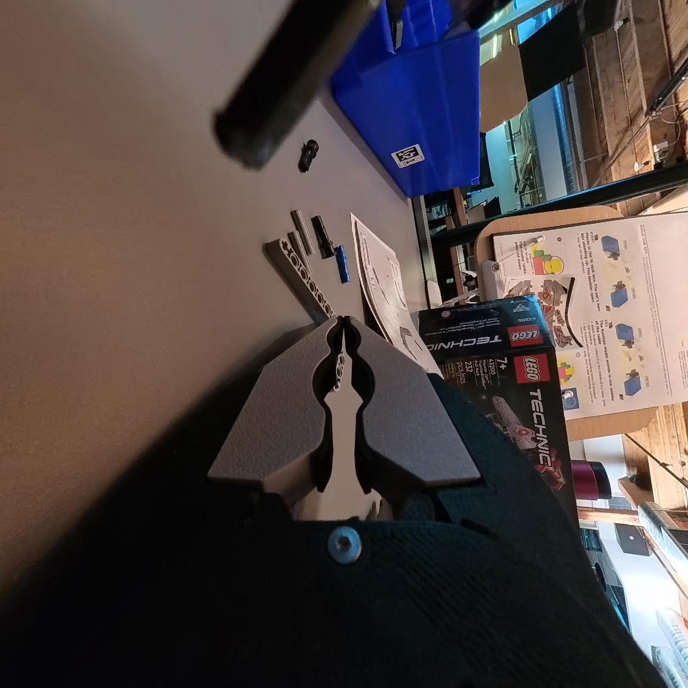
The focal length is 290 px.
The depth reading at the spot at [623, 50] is 422.0cm.
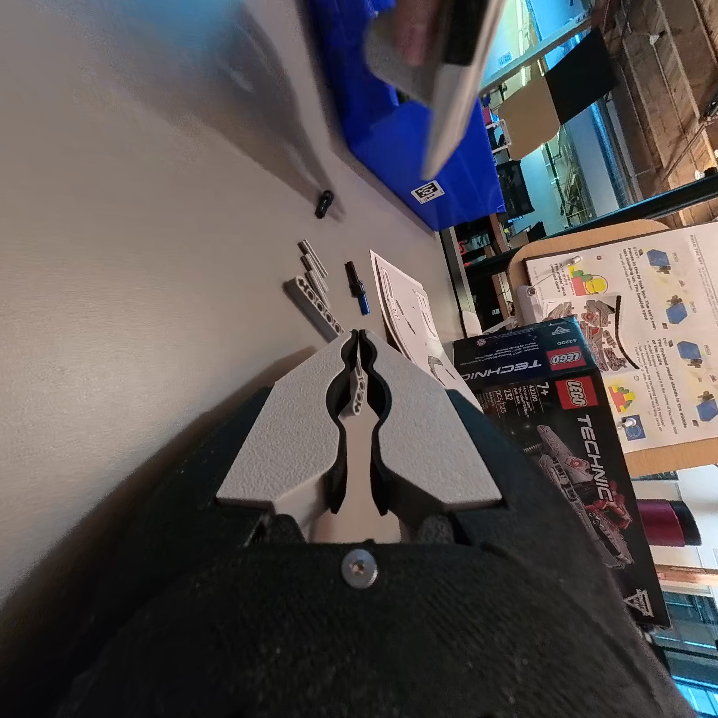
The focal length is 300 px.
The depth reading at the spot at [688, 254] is 41.6cm.
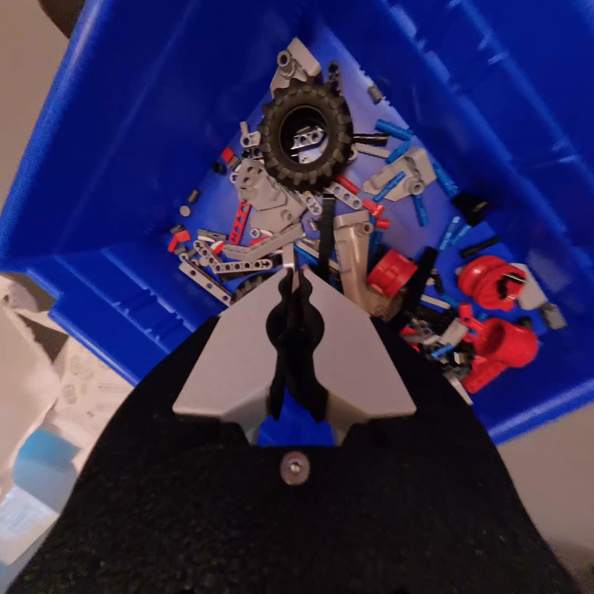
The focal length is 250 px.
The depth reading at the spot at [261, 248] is 18.0cm.
